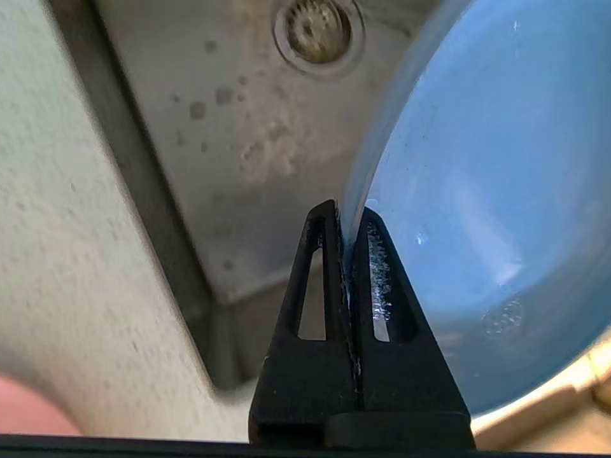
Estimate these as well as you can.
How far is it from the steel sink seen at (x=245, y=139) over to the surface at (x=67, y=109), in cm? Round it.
It's about 26 cm.

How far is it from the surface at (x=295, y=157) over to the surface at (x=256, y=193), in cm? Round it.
It's about 7 cm.

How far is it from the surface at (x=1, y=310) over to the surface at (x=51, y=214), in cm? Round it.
It's about 6 cm.

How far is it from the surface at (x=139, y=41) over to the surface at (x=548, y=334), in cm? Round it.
It's about 47 cm.

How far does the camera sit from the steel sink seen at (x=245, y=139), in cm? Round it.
Its depth is about 49 cm.

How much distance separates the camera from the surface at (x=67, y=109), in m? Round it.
Depth: 0.25 m.

